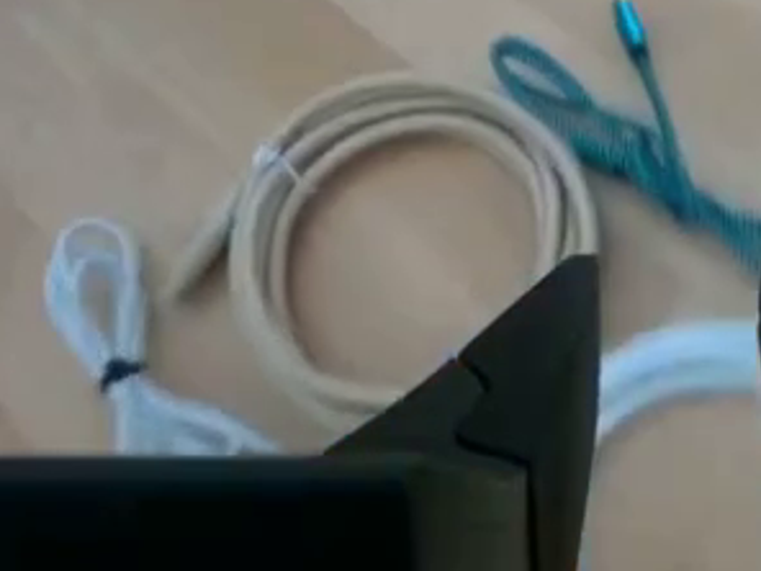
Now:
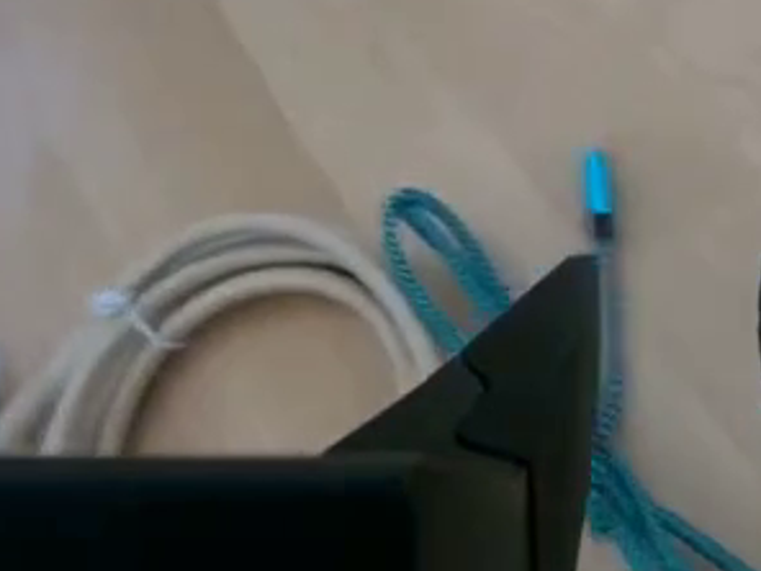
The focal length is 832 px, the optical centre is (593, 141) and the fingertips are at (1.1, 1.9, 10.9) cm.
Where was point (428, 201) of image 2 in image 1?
[521, 42]
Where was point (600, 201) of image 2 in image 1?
[637, 30]
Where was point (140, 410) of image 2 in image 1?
[291, 246]
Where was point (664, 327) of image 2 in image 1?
[697, 104]
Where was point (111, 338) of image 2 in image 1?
[267, 186]
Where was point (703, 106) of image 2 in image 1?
out of view
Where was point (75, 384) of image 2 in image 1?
[246, 226]
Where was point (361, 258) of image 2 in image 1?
[479, 91]
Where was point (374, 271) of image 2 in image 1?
[488, 101]
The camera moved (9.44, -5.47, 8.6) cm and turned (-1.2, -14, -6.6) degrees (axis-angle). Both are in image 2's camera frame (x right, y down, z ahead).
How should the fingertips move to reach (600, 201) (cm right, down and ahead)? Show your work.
Same point in image 1: (637, 30)
Lens distortion: small
Without the rotation = (637, 30) rotated by (1.2, 14, 6.6) degrees = (862, 25)
Parallax in x = 862 - 600 = 262 px
Pixels from centre = 862 - 593 = 269 px
Depth = (focal length × move right - pixels from centre × move ahead) / parallax = (832 × 9.44 - 269 × 8.6) / 262 = (7854.08 - 2313.4) / 262 = 5540.68 / 262 = 21.1 cm
Right of the camera = (x - centre x) × depth / focal length = (600 - 593) × 21.1 / 832 = 0.2 cm
Down from the camera = (y - centre y) × depth / focal length = (201 - 141) × 21.1 / 832 = 1.5 cm
From the fingertips = (right, down, depth) - fingertips = (0.2, 1.5, 21.1) - (1.1, 1.9, 10.9) = (-0.9, -0.4, 10.2) cm
If I closed now, would that point be between the fingertips? no
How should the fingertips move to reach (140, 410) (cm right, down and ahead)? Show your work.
Same point in image 1: (291, 246)
Lens distortion: small
Without the rotation = (291, 246) rotated by (1.2, 14, 6.6) degrees = (498, 201)
Parallax in x = 498 - 140 = 358 px
Pixels from centre = 498 - 593 = -95 px
Depth = (focal length × move right - pixels from centre × move ahead) / parallax = (832 × 9.44 - (-95) × 8.6) / 358 = (7854.08 - (-817)) / 358 = 8671.08 / 358 = 24.2 cm
Right of the camera ≈ -13.4 cm
Down from the camera ≈ 7.9 cm
From the fingertips = (right, down, depth) - fingertips = (-13.4, 7.9, 24.2) - (1.1, 1.9, 10.9) = (-14.5, 6.0, 13.3) cm
If I closed now, would that point be between the fingertips? no
